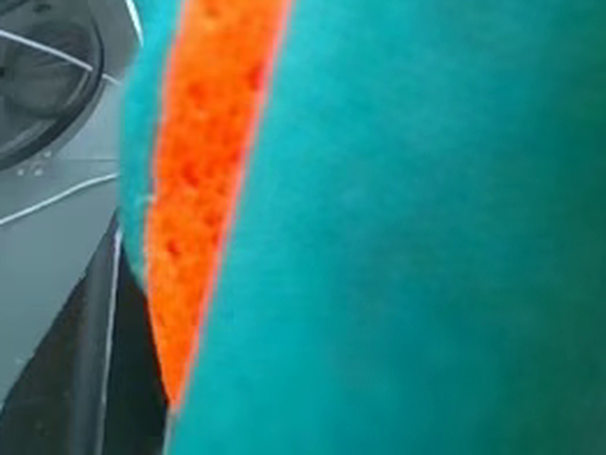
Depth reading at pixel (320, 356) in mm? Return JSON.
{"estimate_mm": 63}

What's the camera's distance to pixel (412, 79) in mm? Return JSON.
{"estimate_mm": 61}

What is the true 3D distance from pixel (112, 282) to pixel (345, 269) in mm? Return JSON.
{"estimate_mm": 21}

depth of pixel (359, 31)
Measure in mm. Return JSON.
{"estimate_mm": 61}

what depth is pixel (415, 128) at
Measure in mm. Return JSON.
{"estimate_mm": 61}

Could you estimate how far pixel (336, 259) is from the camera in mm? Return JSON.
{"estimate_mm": 63}

